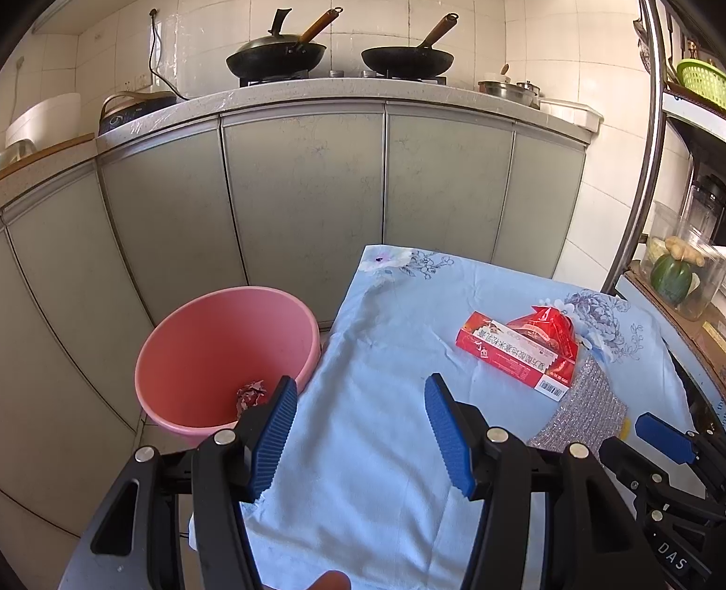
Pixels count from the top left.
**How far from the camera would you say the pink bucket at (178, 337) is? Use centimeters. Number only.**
32.8

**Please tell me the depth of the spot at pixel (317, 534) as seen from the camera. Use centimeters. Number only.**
14.5

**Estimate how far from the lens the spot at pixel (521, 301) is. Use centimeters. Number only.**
36.8

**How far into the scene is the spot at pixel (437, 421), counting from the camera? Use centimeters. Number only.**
9.7

